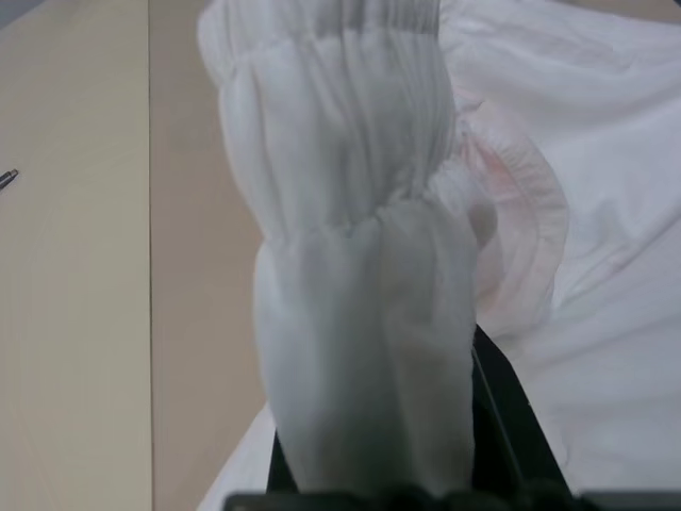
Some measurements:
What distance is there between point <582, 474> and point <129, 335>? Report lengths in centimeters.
26.2 centimeters

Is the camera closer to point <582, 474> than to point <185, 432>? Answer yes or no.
Yes

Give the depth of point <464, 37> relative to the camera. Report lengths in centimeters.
25.3 centimeters

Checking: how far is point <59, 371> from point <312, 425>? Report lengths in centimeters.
29.7 centimeters

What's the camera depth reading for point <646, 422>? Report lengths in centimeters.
15.5 centimeters

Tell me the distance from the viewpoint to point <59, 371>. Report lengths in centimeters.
29.2 centimeters

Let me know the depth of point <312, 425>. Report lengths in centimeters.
7.1 centimeters

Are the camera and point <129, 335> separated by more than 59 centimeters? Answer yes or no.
No

